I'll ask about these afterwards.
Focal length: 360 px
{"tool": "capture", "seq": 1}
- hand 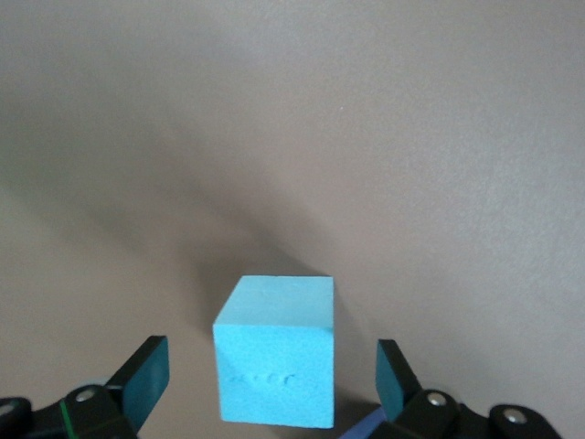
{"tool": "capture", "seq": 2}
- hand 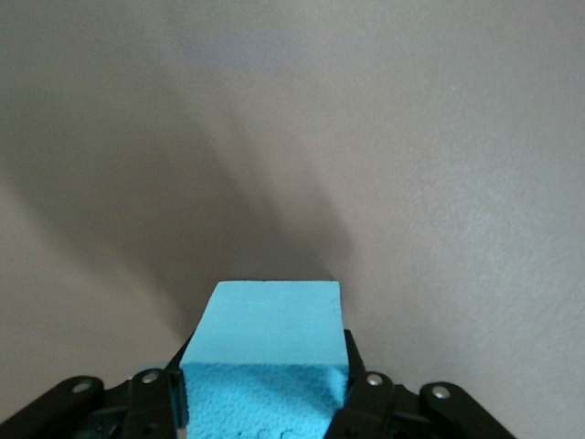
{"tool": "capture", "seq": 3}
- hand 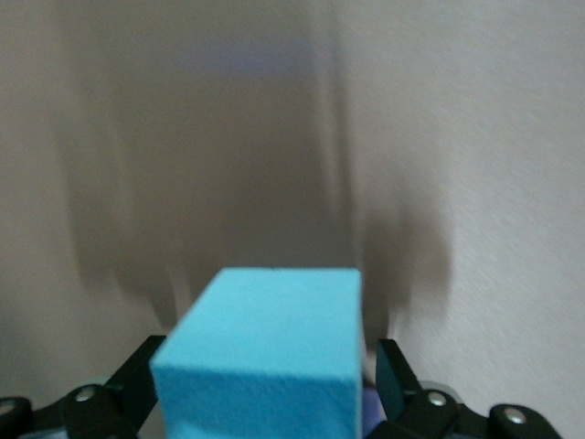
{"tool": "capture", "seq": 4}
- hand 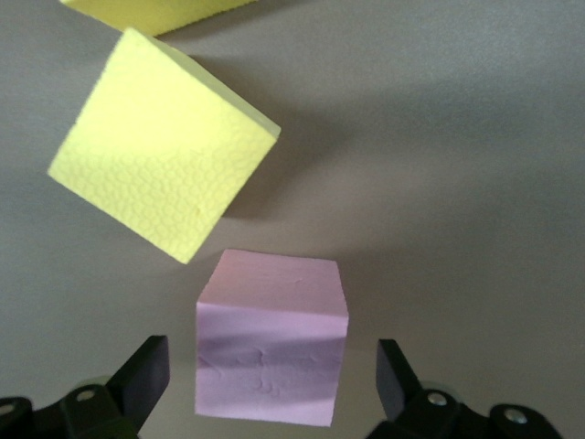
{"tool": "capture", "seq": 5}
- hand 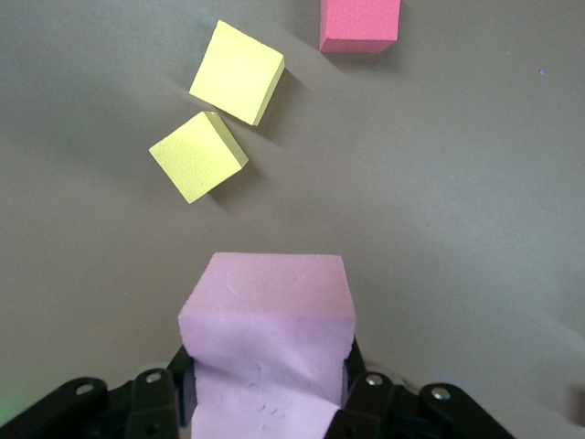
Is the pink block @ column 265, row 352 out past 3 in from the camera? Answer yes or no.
yes
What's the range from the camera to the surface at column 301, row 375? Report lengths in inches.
around 5.0 in
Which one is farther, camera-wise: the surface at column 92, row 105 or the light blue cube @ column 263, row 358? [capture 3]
the surface at column 92, row 105
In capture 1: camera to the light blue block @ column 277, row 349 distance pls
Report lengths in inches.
around 6.7 in
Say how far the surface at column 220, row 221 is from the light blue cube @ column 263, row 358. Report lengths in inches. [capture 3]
around 2.6 in
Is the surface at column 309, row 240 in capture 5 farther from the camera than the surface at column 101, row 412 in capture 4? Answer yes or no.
yes
